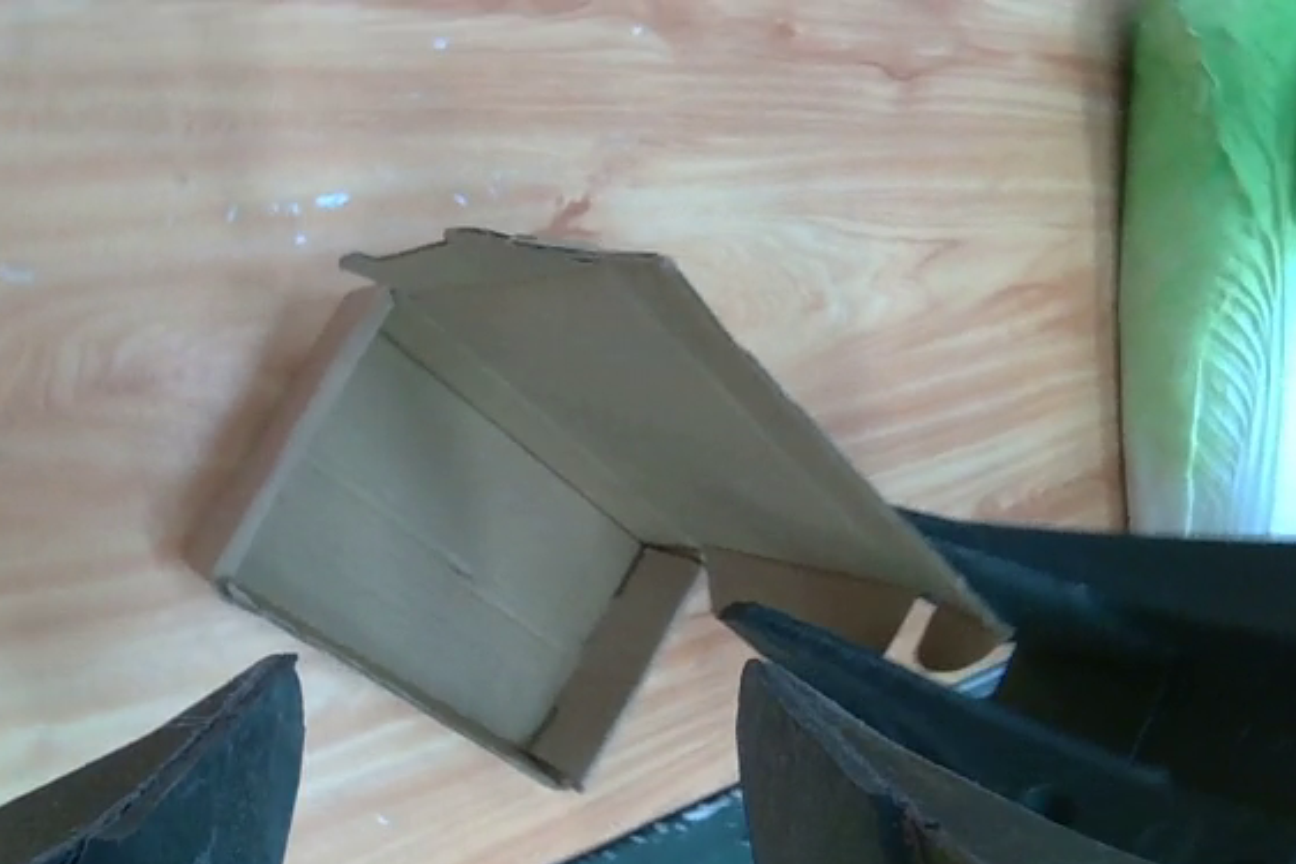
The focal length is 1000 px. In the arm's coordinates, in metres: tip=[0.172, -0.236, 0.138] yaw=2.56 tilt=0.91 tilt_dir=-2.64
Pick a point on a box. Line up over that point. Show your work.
Box: pixel (540, 455)
Spot straight below the gripper: (252, 574)
Error right in the image ≈ 0.088 m
Error up in the image ≈ 0.032 m
Image right, in the arm's axes = (cos(yaw), sin(yaw)) = (cos(2.56), sin(2.56)) = (-0.836, 0.549)
Image up, in the arm's axes = (-sin(yaw), cos(yaw)) = (-0.549, -0.836)
Move = error right * image right + error up * image up = 0.088 * (-0.836, 0.549) + 0.032 * (-0.549, -0.836) = (-0.091, 0.022) m
Goal = tip + move = (0.172, -0.236) + (-0.091, 0.022) = (0.081, -0.214) m
Distance to move = sqrt((-0.091)^2 + 0.022^2) = 0.094 m
Lined up to begin with (within 0.02 m)? 0.094 >= 0.02, so no
